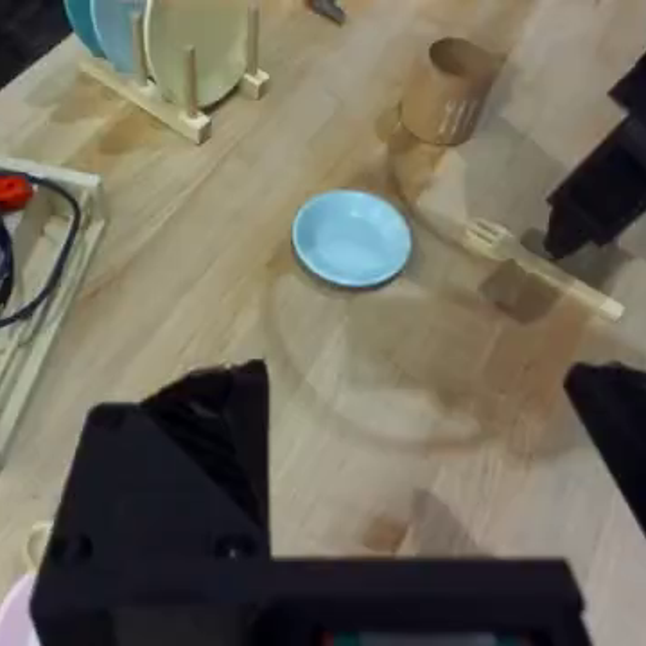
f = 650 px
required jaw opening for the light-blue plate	8.1 cm
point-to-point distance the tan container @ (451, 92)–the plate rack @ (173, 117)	19.9 cm
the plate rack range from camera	47.6 cm
